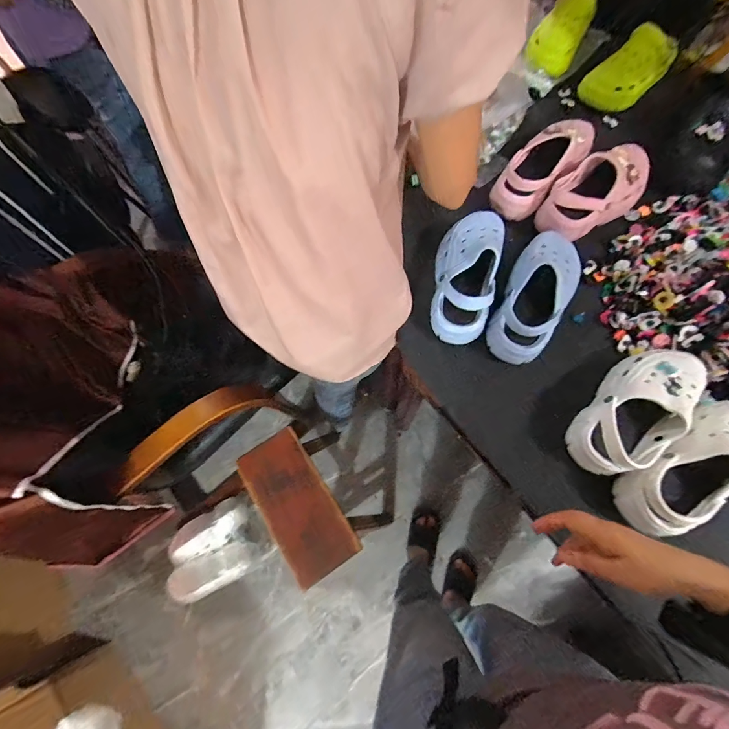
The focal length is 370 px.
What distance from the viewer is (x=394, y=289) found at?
21.96 inches

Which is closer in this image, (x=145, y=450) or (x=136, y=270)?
(x=145, y=450)

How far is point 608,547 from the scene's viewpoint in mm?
393

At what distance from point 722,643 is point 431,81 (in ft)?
1.989

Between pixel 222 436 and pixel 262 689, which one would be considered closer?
pixel 222 436

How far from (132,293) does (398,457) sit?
101.0cm

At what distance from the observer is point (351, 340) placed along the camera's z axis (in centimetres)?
58.4

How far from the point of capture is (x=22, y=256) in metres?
0.915

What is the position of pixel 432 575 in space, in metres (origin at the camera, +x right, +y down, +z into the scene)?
(0.227, 0.701, 1.235)

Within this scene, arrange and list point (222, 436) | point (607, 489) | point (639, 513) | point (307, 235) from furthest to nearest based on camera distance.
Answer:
point (222, 436), point (607, 489), point (639, 513), point (307, 235)

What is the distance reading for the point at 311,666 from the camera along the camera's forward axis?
1.172 m

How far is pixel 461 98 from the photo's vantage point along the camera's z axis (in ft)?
1.181

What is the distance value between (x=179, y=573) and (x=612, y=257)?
142.0 cm

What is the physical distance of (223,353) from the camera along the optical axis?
3.507ft

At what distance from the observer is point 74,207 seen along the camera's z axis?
0.946 meters

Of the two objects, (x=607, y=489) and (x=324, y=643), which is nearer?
(x=607, y=489)

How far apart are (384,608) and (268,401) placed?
803 millimetres

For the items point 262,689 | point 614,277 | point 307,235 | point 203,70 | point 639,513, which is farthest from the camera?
point 262,689

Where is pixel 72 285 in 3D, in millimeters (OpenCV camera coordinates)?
(-767, -207, 976)

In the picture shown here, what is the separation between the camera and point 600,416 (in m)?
0.564

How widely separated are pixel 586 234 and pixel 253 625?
1414 millimetres

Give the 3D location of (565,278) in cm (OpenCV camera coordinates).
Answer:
(34.0, -14.5, 62.8)

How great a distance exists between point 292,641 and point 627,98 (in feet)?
5.604
